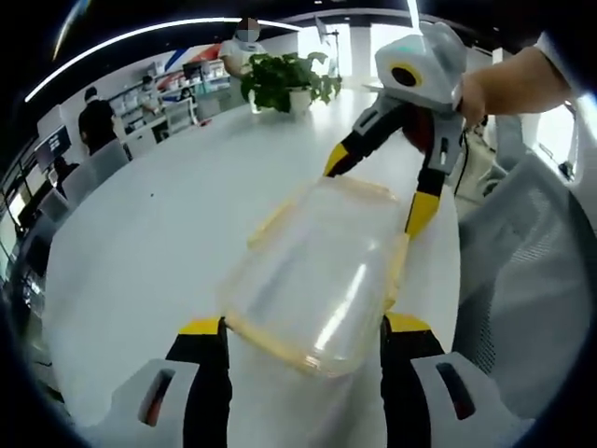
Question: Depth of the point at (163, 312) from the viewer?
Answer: 0.174 metres

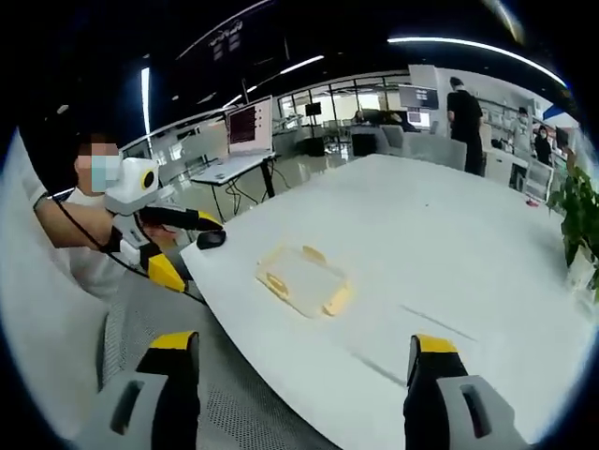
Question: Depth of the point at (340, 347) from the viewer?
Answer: 0.237 metres

